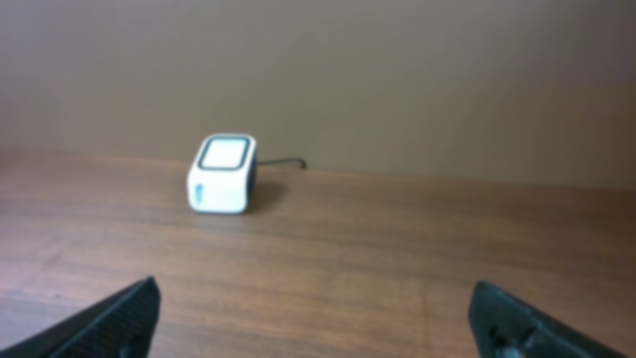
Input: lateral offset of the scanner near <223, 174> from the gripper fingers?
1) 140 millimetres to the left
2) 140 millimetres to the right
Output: 1
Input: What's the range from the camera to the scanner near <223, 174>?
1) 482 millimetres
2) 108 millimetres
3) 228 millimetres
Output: 1
